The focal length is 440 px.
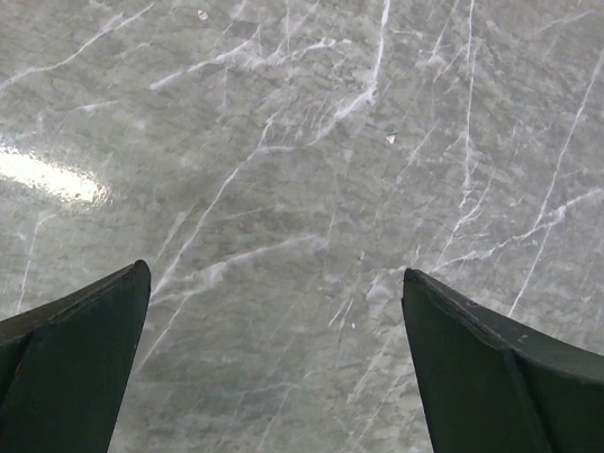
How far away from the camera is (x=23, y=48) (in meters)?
0.254

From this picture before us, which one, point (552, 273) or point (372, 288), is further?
point (552, 273)

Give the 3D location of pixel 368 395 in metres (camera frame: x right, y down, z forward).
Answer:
(0.053, 0.135, 0.354)

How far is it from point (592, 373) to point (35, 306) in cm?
27.5

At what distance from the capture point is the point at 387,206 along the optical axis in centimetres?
37.0

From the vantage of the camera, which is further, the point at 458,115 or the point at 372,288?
the point at 458,115

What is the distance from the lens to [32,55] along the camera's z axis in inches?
10.10

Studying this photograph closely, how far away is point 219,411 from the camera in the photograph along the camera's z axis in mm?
300

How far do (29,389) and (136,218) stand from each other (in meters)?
0.209

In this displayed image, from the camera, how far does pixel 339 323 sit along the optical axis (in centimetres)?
34.5

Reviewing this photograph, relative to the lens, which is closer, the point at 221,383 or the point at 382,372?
the point at 221,383

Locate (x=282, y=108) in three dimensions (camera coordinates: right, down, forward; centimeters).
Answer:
(-1.4, -8.9, 33.0)

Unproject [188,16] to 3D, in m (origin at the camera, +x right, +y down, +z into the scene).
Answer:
(-0.079, -0.146, 0.300)

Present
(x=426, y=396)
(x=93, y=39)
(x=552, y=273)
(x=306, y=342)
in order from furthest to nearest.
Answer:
(x=552, y=273) → (x=306, y=342) → (x=93, y=39) → (x=426, y=396)

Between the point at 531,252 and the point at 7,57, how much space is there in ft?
1.539

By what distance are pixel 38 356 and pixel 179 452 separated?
23.8 cm

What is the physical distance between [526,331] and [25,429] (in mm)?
101

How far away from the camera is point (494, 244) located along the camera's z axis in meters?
0.426

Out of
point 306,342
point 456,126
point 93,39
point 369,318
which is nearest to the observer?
point 93,39

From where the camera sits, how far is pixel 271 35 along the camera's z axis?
1.078ft

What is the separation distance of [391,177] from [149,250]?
0.205 m

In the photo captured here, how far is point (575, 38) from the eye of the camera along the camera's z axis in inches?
19.66

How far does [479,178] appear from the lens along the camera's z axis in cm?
42.1
